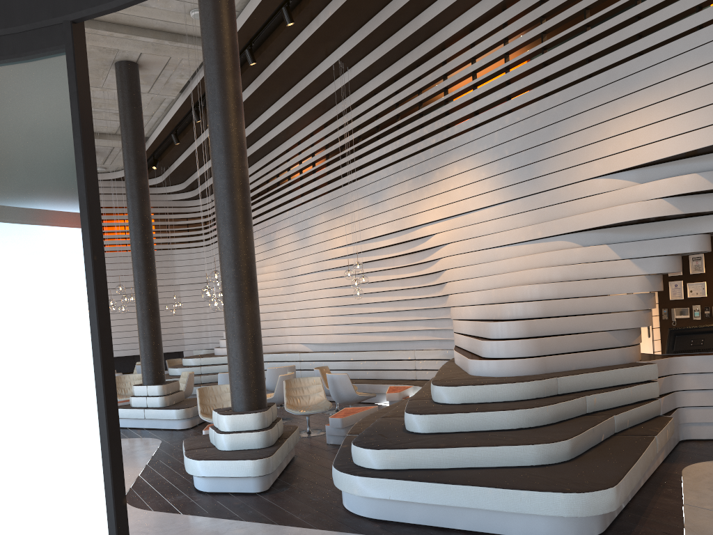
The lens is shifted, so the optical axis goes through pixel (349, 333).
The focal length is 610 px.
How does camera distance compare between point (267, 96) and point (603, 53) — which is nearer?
point (603, 53)

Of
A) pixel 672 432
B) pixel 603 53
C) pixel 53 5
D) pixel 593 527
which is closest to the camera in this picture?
pixel 53 5

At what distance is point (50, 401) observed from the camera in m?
1.71

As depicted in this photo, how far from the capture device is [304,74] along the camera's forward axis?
10.5 metres

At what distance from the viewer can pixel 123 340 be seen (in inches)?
705

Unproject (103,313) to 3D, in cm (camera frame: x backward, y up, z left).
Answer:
(-166, 5, 66)

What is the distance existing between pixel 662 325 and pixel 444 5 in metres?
5.46

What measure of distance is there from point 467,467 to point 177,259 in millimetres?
15097

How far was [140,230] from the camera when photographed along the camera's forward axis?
10.1 metres

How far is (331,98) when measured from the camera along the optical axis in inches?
423

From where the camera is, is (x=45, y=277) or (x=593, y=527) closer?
(x=45, y=277)

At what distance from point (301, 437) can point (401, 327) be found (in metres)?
3.30

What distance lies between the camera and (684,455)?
19.8 feet

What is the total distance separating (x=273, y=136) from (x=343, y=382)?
6206mm

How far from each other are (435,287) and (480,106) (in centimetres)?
282

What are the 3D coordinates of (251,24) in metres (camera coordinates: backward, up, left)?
(-8.97, 4.51, 1.43)

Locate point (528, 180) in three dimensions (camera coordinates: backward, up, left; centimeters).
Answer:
(-732, 183, -214)

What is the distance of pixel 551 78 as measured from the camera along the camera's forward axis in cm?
705

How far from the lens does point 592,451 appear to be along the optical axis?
195 inches

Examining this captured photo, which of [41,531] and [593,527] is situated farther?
[593,527]

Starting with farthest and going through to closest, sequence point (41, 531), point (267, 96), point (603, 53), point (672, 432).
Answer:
point (267, 96) → point (603, 53) → point (672, 432) → point (41, 531)

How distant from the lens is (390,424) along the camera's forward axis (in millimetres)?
5838

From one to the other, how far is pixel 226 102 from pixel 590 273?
13.7ft
